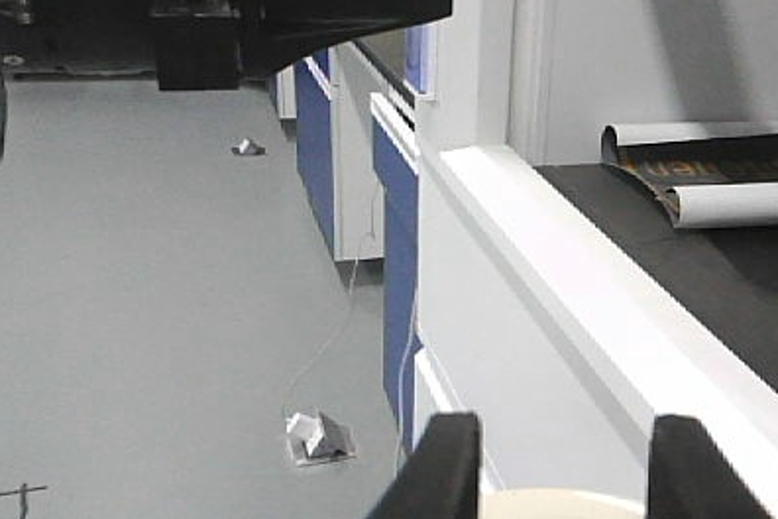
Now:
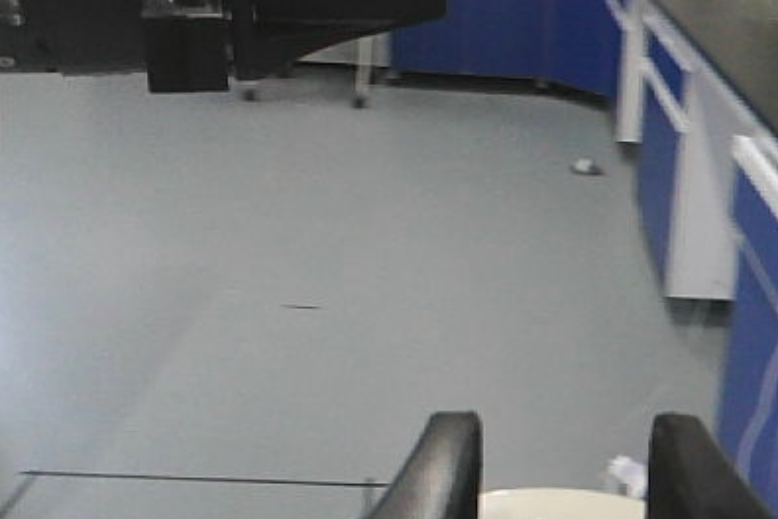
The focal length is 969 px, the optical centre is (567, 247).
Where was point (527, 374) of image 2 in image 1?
[195, 352]
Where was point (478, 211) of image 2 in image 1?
[130, 199]
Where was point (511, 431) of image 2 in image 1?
[181, 409]
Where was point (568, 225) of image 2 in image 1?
[232, 204]
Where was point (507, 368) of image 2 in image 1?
[173, 350]
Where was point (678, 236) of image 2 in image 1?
[339, 201]
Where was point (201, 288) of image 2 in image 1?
out of view
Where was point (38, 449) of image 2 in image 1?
out of view
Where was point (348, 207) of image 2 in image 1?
out of view
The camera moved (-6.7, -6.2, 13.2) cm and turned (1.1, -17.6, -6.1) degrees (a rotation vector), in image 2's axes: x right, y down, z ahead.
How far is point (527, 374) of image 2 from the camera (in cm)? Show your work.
Same point in image 1: (195, 352)
Lens distortion: small
Corrected for the turn = (195, 352) rotated by (-1.1, 17.6, 6.1) degrees = (499, 341)
Shift in y = 341 - 374 = -33 px
Pixels from centre = 341 - 247 = 94 px
Depth = (focal length * move down - pixels from centre * move ahead) / shift = (969 * (-6.2) - 94 * 13.2) / (-33) = (-6007.8 - 1240.8) / (-33) = -7248.6 / (-33) = 219.7 cm
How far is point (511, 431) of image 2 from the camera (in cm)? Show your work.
Same point in image 1: (181, 409)
Lens distortion: small
Corrected for the turn = (181, 409) rotated by (-1.1, 17.6, 6.1) degrees = (482, 392)
Shift in y = 392 - 431 = -39 px
Pixels from centre = 392 - 247 = 145 px
Depth = (focal length * move down - pixels from centre * move ahead) / shift = (969 * (-6.2) - 145 * 13.2) / (-39) = (-6007.8 - 1914) / (-39) = -7921.8 / (-39) = 203.1 cm
